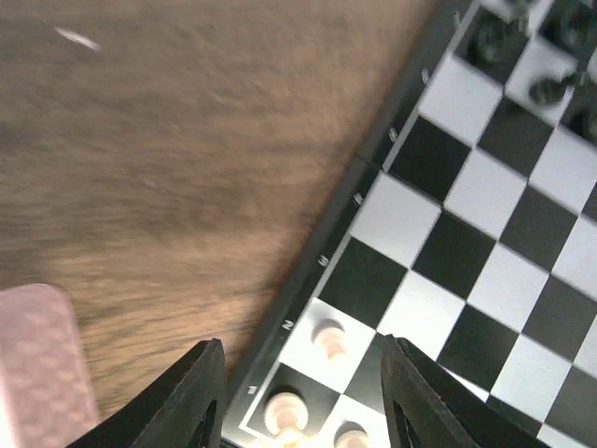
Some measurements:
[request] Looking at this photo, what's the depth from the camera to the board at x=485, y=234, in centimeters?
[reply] 17.0
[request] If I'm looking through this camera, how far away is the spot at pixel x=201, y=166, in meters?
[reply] 0.171
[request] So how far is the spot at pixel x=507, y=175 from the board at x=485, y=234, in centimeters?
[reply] 3.1
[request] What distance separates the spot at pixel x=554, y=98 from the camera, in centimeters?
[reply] 16.9
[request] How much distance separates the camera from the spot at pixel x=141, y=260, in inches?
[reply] 6.6
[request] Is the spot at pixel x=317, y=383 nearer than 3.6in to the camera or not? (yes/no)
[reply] No.
